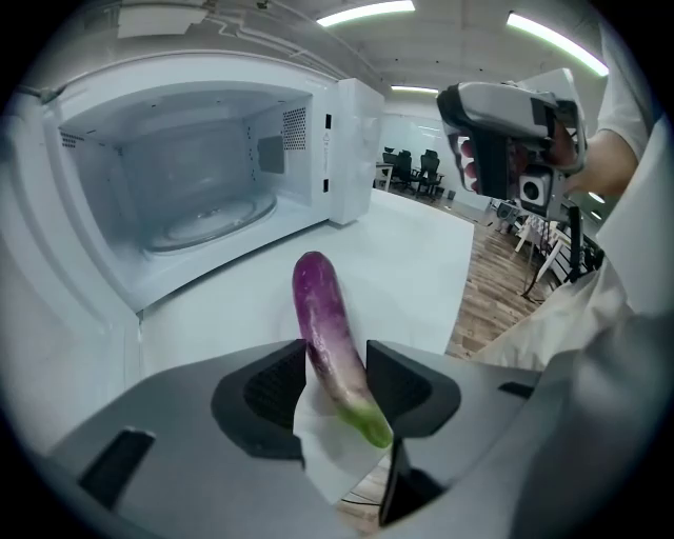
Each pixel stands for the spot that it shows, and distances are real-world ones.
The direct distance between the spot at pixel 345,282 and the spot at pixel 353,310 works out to 0.042 m.
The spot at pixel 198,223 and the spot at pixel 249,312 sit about 0.186 m from each other.
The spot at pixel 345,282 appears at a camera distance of 0.201 m.
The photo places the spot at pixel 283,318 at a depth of 0.155 m.
